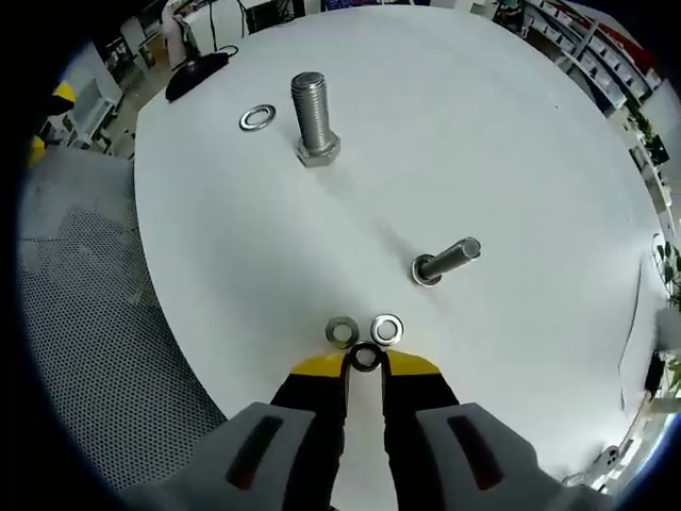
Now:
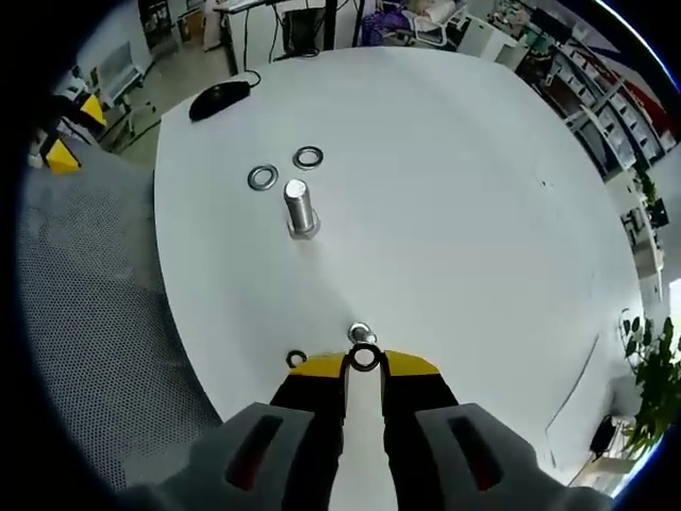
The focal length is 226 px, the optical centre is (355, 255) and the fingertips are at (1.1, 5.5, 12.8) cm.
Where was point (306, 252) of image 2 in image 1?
[325, 183]
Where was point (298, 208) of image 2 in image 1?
[311, 109]
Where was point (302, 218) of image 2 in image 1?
[317, 130]
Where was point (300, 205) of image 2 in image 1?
[314, 105]
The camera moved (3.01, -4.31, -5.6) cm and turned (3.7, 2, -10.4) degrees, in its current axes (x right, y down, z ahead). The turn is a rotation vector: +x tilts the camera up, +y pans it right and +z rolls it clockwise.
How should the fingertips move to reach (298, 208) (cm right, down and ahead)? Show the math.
In image 1: (311, 109)
Lens distortion: too large to triangulate
Estimated depth ≈ 16.6 cm
Right of the camera ≈ -4.4 cm
Down from the camera ≈ -3.6 cm
Offset = (right, down, depth) - fingertips = (-4.4, -3.6, 16.6) - (1.1, 5.5, 12.8) = (-5.5, -9.1, 3.8) cm
Would closing now pinch that exact spot? no
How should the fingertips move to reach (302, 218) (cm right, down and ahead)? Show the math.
In image 1: (317, 130)
Lens distortion: too large to triangulate
Estimated depth ≈ 18.5 cm
Right of the camera = (x - centre x) · depth / focal length = (302 - 355) · 18.5 / 226 = -4.3 cm
Down from the camera = (y - centre y) · depth / focal length = (218 - 255) · 18.5 / 226 = -3.0 cm
Offset = (right, down, depth) - fingertips = (-4.3, -3.0, 18.5) - (1.1, 5.5, 12.8) = (-5.4, -8.5, 5.7) cm
Would closing now pinch that exact spot? no
